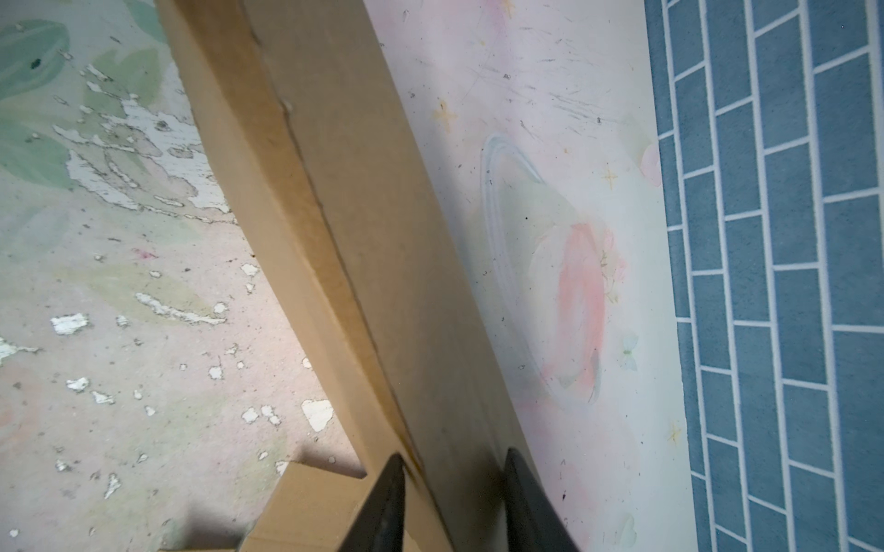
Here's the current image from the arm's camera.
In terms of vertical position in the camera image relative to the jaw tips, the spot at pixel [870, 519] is further down.
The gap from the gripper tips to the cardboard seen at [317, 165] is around 8.4 cm.
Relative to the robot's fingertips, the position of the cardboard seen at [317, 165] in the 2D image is higher.
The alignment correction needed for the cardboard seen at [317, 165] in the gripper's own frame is 2.6 cm left and 8.0 cm up.
